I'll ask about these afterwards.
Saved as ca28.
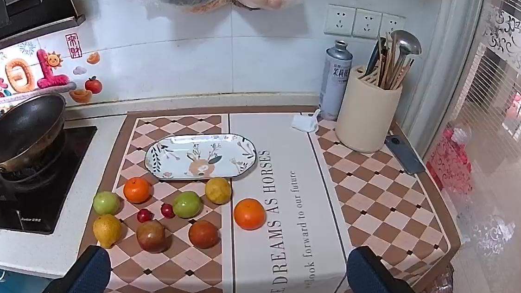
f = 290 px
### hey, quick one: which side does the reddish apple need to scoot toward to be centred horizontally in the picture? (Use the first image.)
Right

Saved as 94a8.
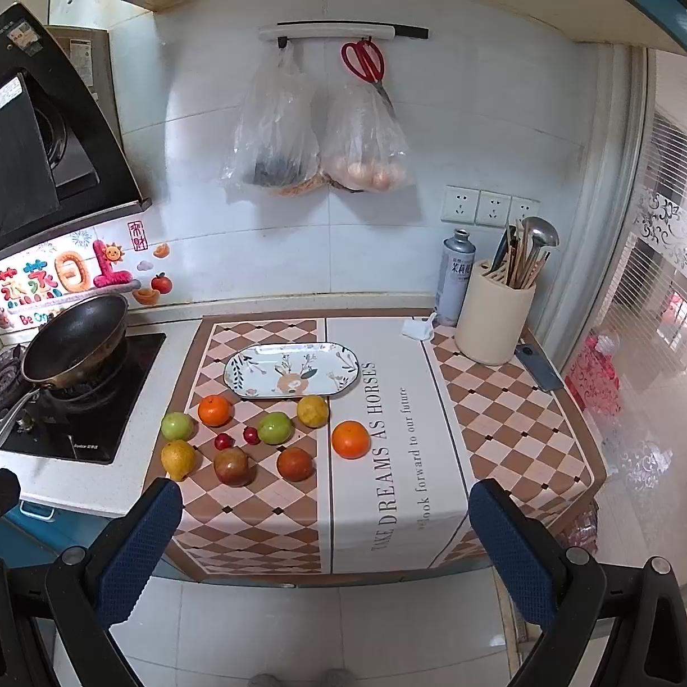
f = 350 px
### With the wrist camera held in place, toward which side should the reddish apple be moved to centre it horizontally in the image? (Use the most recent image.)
Right

